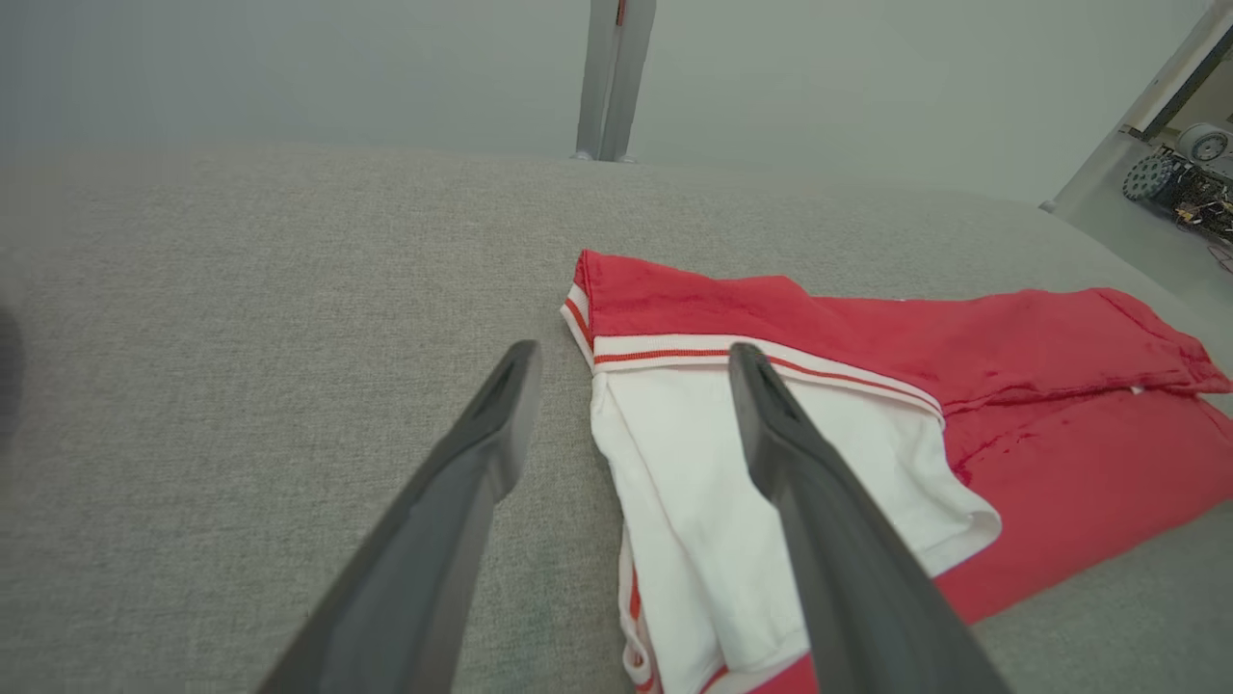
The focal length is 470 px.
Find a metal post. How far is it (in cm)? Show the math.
Pixel: (612, 76)
Edge pixels: (583, 75), (640, 82)
Span in pixels = √((640 − 583)² + (82 − 75)²) = 57 px
Actual span ≈ 7.8 cm
Distance from the camera = focal length × actual span / span in pixels = 470 × 7.8 / 57 = 64.3 cm
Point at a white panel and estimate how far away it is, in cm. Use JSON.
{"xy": [694, 482], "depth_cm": 16.9}
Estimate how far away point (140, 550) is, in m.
0.141
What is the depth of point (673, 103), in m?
0.662
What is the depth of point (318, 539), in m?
0.153
